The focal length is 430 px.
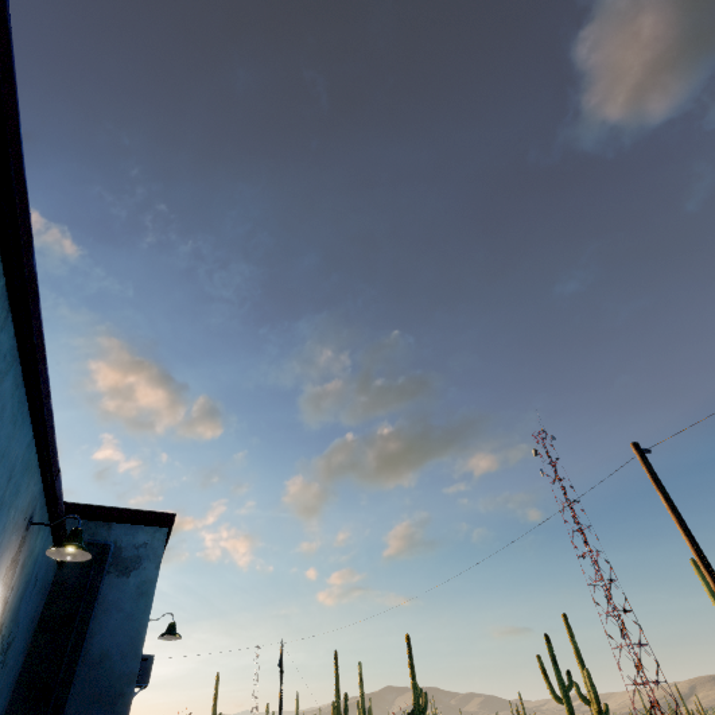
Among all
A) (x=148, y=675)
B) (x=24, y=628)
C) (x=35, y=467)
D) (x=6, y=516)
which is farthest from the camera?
(x=148, y=675)

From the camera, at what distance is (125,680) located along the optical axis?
6.38 m

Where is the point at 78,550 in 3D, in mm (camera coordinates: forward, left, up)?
(4740, 3212, -2203)

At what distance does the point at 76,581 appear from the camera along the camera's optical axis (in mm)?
6855

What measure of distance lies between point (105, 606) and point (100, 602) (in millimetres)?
111

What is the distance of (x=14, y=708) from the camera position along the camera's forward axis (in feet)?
18.6

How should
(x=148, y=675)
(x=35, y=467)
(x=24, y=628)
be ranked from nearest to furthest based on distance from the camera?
(x=35, y=467) → (x=24, y=628) → (x=148, y=675)

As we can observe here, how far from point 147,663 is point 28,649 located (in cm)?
427

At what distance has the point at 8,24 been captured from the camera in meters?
1.98

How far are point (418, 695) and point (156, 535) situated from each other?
41.1 metres

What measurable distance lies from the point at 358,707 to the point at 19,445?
62.5 metres

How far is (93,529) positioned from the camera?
742cm

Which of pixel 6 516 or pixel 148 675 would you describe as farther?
pixel 148 675

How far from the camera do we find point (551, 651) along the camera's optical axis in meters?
35.2

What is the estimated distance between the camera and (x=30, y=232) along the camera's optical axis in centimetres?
275

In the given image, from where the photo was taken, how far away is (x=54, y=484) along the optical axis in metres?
4.98

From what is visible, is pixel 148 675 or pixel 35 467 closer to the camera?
pixel 35 467

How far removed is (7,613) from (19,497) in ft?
5.47

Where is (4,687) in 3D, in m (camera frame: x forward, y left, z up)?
(5.26, 4.55, -4.23)

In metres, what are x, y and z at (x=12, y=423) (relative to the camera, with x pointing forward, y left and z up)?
(3.47, 2.93, -0.56)

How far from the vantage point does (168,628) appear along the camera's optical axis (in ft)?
27.1

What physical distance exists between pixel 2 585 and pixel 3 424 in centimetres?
216
